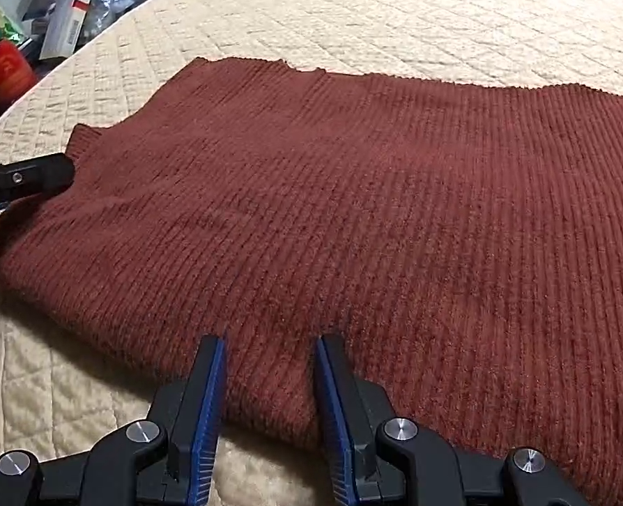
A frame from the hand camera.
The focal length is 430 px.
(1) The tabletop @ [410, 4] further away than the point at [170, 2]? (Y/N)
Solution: N
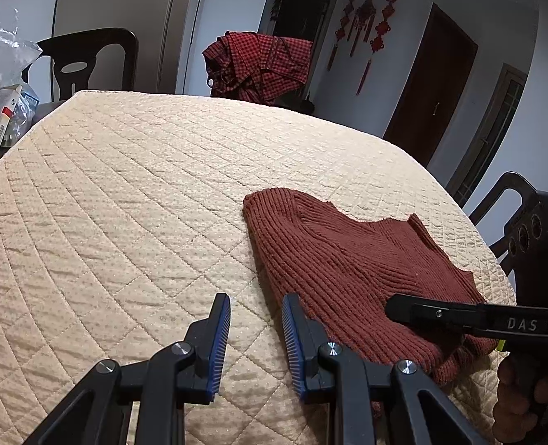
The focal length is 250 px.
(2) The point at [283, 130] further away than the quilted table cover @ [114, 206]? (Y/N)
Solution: Y
